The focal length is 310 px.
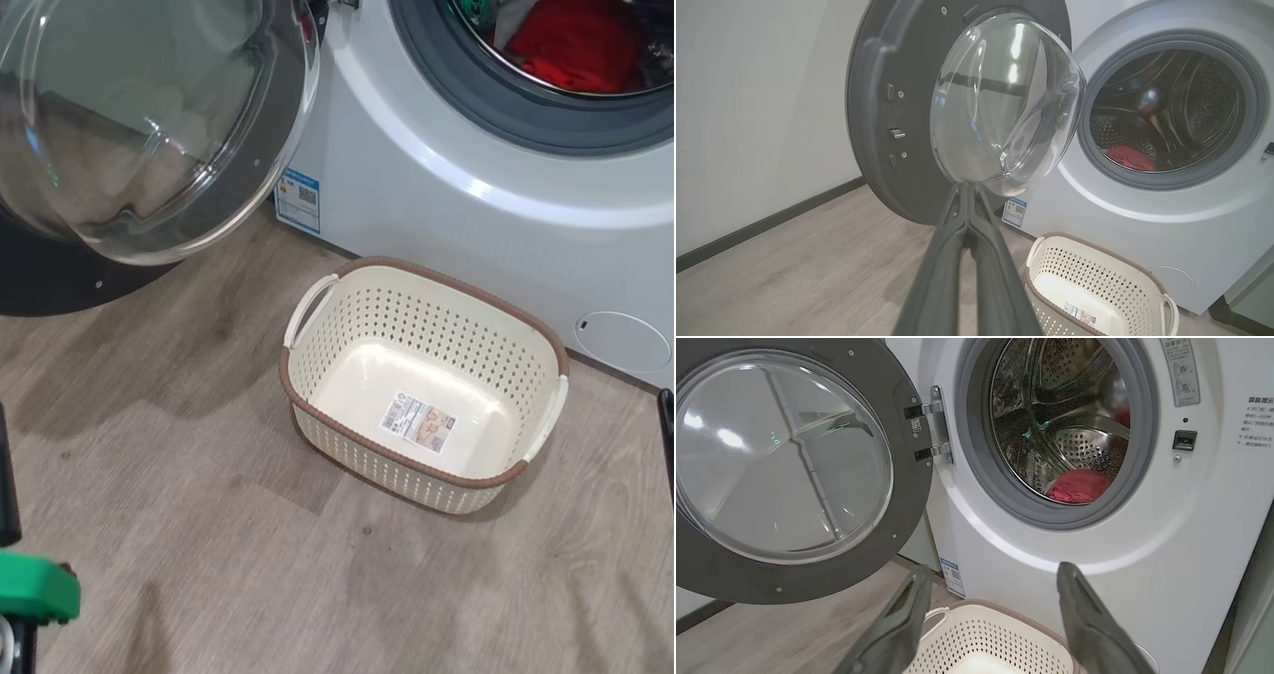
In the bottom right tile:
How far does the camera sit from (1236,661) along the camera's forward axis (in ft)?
1.31

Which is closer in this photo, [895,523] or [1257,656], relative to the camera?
[1257,656]

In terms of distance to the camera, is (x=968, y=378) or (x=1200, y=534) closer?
(x=1200, y=534)

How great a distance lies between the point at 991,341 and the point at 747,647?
3.212ft

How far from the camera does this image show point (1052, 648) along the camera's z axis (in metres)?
0.54

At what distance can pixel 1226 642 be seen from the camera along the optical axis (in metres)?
0.46

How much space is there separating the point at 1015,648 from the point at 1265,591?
423mm

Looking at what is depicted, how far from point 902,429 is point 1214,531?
1.564 feet

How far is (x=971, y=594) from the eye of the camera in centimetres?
78.4

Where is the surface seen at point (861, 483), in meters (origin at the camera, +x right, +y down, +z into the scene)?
(-0.191, -0.037, 0.538)

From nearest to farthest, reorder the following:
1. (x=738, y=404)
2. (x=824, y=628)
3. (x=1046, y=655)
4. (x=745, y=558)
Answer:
(x=738, y=404), (x=745, y=558), (x=1046, y=655), (x=824, y=628)

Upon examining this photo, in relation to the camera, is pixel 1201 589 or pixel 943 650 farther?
pixel 943 650

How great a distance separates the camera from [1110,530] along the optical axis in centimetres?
46.0

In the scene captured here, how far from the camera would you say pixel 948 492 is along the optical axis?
651 mm

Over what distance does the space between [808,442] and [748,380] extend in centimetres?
10.3

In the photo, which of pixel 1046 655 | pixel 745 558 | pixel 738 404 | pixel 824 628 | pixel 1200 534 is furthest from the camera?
pixel 824 628

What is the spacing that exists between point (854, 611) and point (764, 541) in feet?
1.64

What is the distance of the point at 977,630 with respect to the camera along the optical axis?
65.5cm

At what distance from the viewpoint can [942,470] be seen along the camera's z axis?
642mm

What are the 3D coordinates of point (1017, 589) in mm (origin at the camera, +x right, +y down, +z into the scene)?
(90, 181, 647)

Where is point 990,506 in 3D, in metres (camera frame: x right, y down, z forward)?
(0.030, 0.003, 0.613)

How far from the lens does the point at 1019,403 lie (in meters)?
0.77

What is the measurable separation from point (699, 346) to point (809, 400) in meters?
0.13
